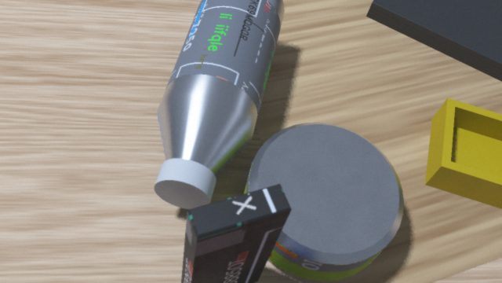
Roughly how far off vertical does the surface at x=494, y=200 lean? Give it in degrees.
approximately 0°

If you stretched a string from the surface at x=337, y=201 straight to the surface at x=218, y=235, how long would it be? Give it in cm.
approximately 9.4 cm

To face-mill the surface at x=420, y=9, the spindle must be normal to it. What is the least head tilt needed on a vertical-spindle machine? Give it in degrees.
approximately 0°

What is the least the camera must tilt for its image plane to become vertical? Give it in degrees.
approximately 57°

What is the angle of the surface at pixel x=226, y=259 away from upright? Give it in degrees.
approximately 0°

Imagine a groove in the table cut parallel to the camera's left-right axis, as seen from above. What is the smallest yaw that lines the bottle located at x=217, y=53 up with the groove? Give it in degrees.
approximately 78°

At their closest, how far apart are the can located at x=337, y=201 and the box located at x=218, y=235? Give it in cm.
approximately 0.7 cm

